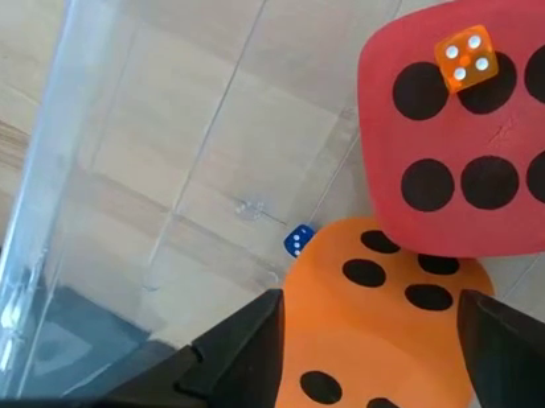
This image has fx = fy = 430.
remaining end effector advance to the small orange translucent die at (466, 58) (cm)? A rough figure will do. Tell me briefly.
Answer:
That'd be 3 cm.
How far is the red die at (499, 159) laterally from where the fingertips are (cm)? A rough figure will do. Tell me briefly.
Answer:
From here, 4 cm to the right.
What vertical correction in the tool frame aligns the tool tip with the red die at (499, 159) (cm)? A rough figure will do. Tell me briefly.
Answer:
You need 3 cm up.
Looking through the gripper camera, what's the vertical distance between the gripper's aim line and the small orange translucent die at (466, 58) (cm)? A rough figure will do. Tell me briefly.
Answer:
Offset is 6 cm up.
